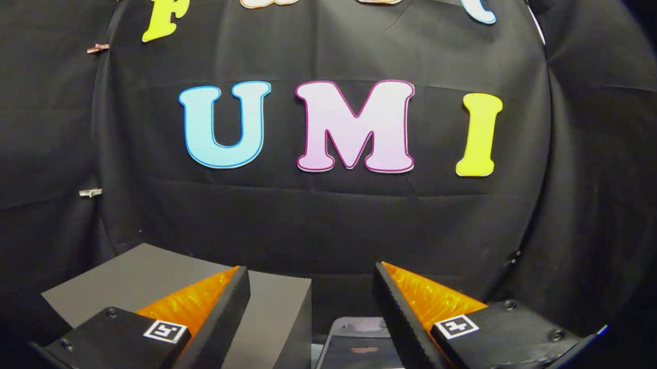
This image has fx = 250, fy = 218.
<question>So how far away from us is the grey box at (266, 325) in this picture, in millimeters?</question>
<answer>287 mm</answer>
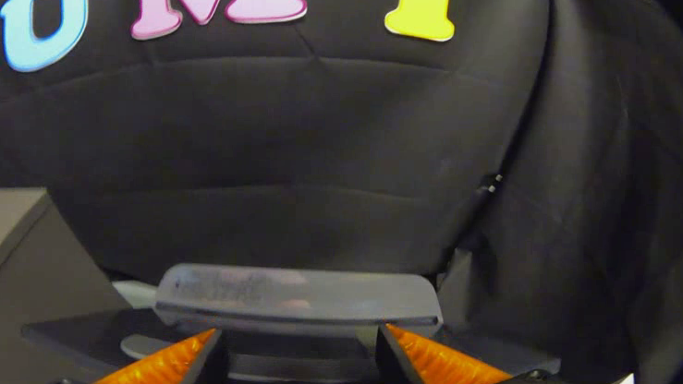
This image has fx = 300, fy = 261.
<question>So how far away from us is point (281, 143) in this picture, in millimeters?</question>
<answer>667 mm</answer>
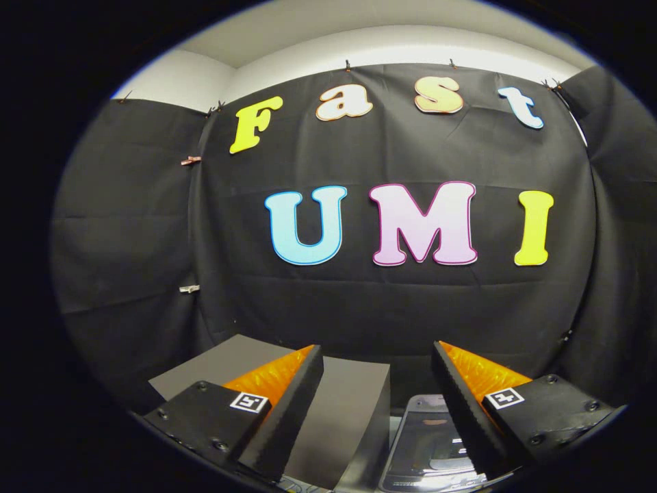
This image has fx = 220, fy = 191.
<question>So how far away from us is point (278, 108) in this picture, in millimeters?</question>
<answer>803 mm</answer>
